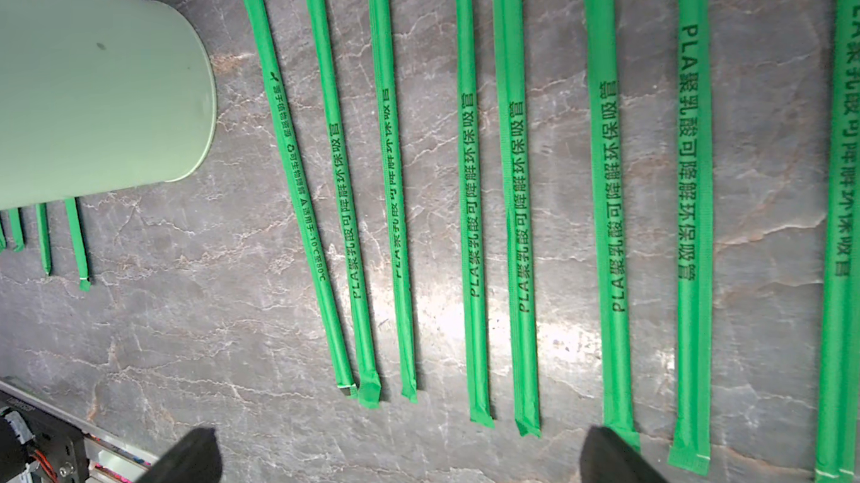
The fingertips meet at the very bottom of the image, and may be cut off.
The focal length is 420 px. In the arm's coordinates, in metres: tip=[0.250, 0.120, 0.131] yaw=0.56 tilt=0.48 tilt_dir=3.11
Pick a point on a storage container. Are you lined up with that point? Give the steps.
Storage container: at (4, 95)
Going straight down, the gripper lands at: (498, 278)
Error right in the image ≈ -0.174 m
Error up in the image ≈ 0.078 m
Image right, in the arm's axes = (cos(yaw), sin(yaw)) = (cos(0.56), sin(0.56)) = (0.847, 0.531)
Image up, in the arm's axes = (-sin(yaw), cos(yaw)) = (-0.531, 0.847)
Move = error right × image right + error up × image up = -0.174 × (0.847, 0.531) + 0.078 × (-0.531, 0.847) = (-0.189, -0.026) m
New position = tip + move = (0.250, 0.120) + (-0.189, -0.026) = (0.061, 0.094) m
Length of the move = √((-0.189)² + (-0.026)²) = 0.191 m
Lined up (within 0.02 m)? 0.191 ≥ 0.02, so no
